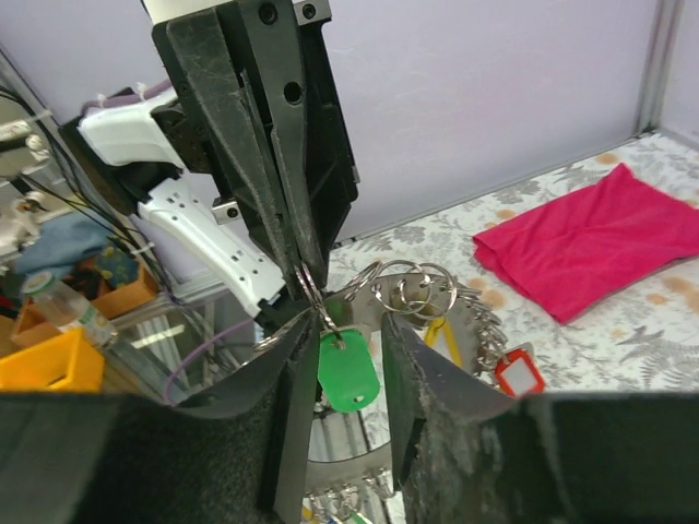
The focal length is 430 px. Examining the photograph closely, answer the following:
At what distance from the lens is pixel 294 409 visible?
0.293ft

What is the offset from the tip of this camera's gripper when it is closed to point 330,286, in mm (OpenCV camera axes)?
(-39, 16, 599)

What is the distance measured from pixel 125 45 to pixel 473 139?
1.973 ft

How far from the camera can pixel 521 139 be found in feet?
2.768

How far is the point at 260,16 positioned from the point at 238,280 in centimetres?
38.2

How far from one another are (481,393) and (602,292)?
0.585m

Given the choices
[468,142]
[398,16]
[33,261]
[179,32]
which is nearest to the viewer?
[179,32]

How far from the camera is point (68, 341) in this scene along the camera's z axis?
0.705 m

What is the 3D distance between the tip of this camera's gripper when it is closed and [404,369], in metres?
0.056

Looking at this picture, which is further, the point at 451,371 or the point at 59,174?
the point at 59,174

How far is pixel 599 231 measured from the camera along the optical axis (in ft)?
2.139

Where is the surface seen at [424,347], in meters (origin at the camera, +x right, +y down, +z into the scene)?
(0.018, 0.020, 0.108)

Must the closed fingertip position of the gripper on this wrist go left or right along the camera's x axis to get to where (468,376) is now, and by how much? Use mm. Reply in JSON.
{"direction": "right", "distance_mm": 25}

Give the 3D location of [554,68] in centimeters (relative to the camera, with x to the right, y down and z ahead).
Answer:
(36.3, -35.9, 76.5)

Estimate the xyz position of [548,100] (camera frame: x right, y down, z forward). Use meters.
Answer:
(0.370, -0.315, 0.803)

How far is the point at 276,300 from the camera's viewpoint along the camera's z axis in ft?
1.739

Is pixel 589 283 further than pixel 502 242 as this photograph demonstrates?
No

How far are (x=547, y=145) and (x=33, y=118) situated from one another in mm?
897

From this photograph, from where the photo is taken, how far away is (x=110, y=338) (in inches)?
30.40

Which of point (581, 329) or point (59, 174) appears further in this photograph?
point (59, 174)

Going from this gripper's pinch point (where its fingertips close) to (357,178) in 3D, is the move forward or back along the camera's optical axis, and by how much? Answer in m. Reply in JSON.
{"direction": "forward", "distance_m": 0.075}

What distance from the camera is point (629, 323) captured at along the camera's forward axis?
0.549m

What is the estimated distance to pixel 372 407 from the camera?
55.8cm

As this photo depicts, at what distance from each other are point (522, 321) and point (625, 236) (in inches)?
8.38

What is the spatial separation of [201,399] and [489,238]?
0.679 meters

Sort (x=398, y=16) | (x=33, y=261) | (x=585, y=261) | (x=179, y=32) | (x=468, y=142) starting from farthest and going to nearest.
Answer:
(x=33, y=261), (x=468, y=142), (x=398, y=16), (x=585, y=261), (x=179, y=32)

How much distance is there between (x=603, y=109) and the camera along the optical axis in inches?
33.11
